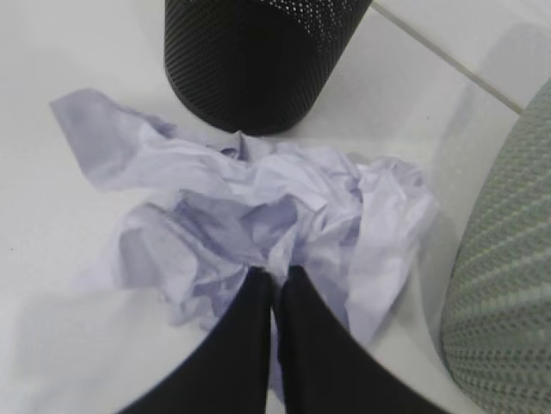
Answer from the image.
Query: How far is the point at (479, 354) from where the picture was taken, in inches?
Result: Approximately 6.0 inches
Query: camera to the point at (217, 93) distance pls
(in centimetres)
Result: Approximately 17.8 centimetres
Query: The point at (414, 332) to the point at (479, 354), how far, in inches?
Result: Approximately 1.3 inches
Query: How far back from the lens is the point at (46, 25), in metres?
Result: Approximately 0.199 metres
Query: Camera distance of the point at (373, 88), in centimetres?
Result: Approximately 23.3 centimetres
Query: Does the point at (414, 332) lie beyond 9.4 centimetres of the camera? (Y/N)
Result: Y
